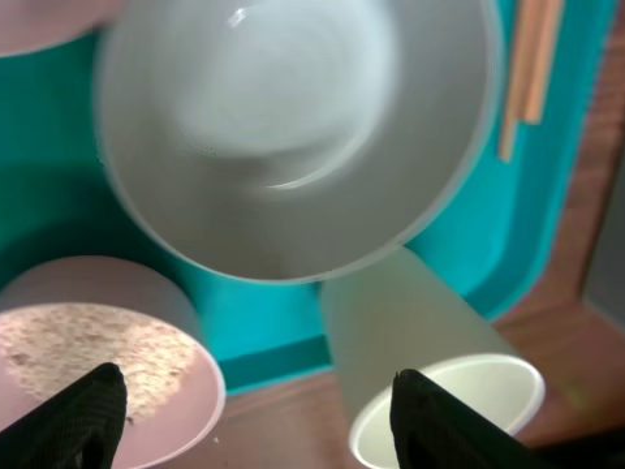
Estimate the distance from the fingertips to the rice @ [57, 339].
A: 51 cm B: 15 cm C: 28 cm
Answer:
B
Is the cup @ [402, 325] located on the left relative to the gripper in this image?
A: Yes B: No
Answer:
B
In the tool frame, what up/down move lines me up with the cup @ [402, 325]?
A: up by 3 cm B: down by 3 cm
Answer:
B
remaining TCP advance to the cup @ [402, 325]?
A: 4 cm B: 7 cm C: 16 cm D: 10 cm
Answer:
B
